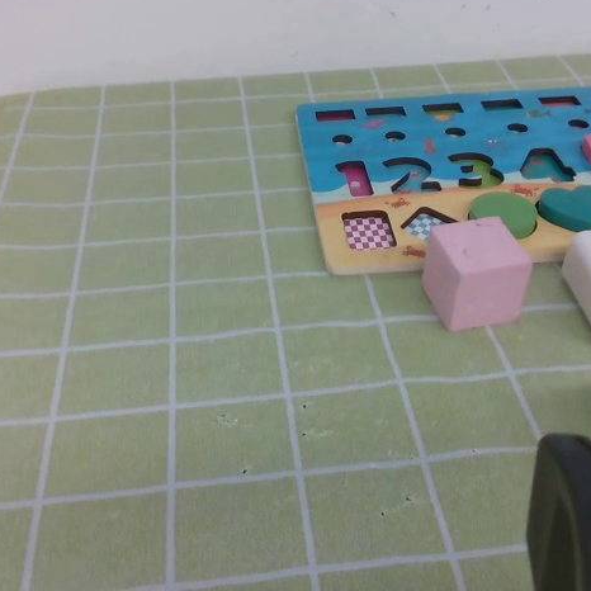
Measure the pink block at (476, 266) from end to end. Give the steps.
Real span ≈ 4.9 cm
Opposite edges: (469, 221), (486, 325)
Apparent span = √((486 - 469)² + (325 - 221)²) = 105 px
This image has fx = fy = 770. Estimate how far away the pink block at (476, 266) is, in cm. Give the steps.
Depth = focal length × real span / apparent span = 770 × 4.9 / 105 = 35.9 cm
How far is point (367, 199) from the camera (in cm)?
43.4
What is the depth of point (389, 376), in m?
0.332
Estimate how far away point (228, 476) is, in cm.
29.3
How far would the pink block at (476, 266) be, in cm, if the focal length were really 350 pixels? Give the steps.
Depth = focal length × real span / apparent span = 350 × 4.9 / 105 = 16.3 cm
